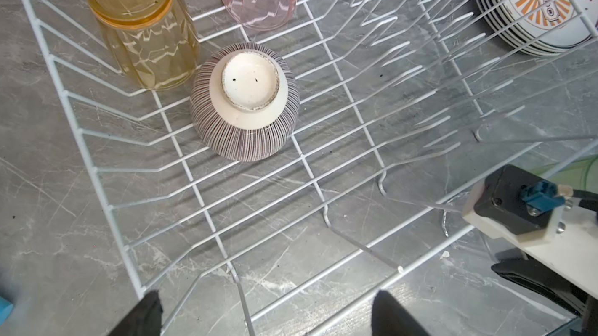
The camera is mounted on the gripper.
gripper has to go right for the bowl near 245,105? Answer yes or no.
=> no
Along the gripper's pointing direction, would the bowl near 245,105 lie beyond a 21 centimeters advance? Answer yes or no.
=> no
